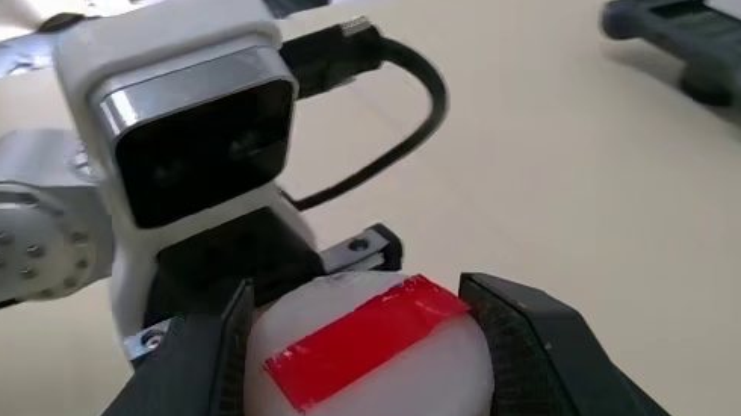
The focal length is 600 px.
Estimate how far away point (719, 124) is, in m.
0.512
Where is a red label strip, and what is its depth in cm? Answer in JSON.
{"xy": [327, 360], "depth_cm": 8.7}
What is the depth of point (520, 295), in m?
0.087
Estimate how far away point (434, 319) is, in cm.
9.0
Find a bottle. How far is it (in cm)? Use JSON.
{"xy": [371, 375], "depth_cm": 8.6}
